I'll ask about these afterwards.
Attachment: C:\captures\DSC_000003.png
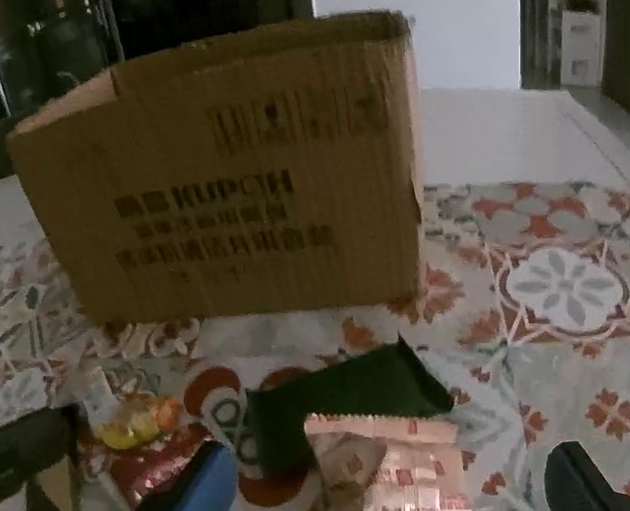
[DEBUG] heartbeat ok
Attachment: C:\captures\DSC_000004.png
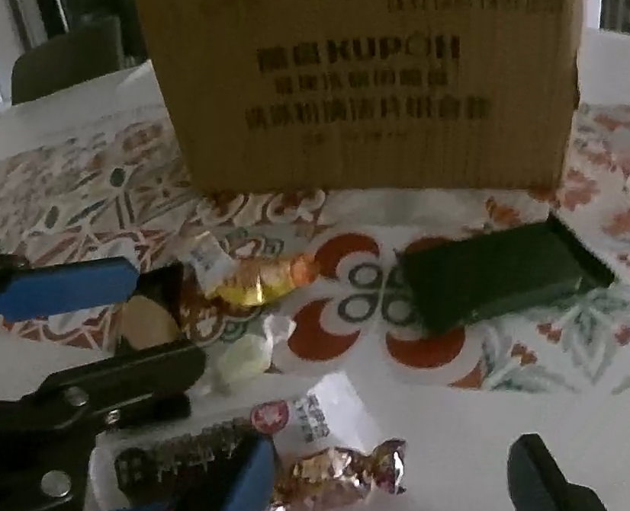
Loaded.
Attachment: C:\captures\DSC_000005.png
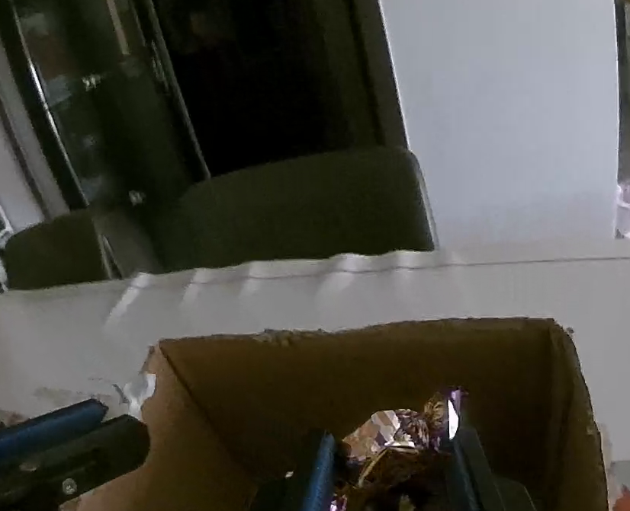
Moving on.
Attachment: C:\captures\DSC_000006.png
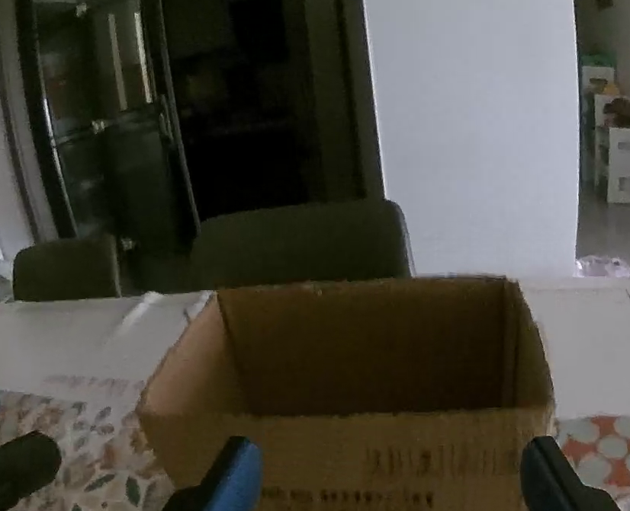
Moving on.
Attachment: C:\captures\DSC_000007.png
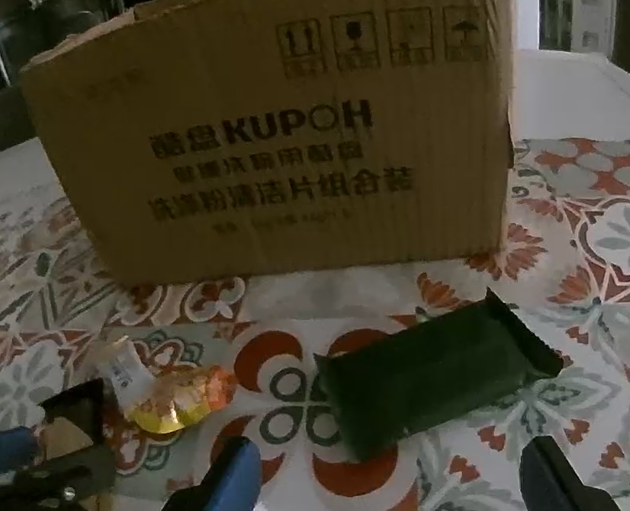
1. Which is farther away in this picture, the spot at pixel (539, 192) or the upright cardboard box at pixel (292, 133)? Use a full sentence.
Of the two, the spot at pixel (539, 192) and the upright cardboard box at pixel (292, 133), the farther is the spot at pixel (539, 192).
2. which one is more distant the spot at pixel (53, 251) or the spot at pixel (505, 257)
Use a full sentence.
Of the spot at pixel (53, 251) and the spot at pixel (505, 257), the more remote from the camera is the spot at pixel (53, 251).
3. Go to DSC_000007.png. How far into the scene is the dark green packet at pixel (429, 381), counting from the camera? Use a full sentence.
From the lens, the dark green packet at pixel (429, 381) is about 6.7 in away.
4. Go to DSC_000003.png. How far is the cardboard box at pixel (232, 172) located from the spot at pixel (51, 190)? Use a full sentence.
Between the cardboard box at pixel (232, 172) and the spot at pixel (51, 190), the distance is 4.5 in.
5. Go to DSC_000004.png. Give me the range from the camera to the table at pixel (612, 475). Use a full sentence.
The depth of the table at pixel (612, 475) is 4.8 in.
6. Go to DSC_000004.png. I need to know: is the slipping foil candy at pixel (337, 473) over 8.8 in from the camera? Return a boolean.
false
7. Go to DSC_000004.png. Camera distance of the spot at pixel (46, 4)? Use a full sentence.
The spot at pixel (46, 4) has a depth from the camera of 61.3 in.
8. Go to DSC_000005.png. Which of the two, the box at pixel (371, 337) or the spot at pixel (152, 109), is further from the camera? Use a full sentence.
Seen from the camera, of the box at pixel (371, 337) and the spot at pixel (152, 109) the further one is the spot at pixel (152, 109).
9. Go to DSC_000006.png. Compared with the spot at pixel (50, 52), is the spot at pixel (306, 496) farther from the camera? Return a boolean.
false
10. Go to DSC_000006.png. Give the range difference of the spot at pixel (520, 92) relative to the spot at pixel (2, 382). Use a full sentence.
Seen from the camera, the spot at pixel (520, 92) lies further off than the spot at pixel (2, 382) by about 22.5 in.
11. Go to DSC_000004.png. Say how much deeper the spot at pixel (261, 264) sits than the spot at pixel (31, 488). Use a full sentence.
The camera's distance to the spot at pixel (261, 264) is greater than its distance to the spot at pixel (31, 488) by 5.5 in.
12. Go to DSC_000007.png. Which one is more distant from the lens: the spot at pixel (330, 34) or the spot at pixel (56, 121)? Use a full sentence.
Given the spot at pixel (330, 34) and the spot at pixel (56, 121), the farther one from the lens is the spot at pixel (56, 121).
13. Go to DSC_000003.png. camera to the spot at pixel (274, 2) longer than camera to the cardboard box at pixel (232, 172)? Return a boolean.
true
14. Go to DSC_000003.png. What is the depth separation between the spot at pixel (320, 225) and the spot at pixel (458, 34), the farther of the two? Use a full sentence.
The depth of the spot at pixel (458, 34) minus the depth of the spot at pixel (320, 225) comes out to 38.8 in.
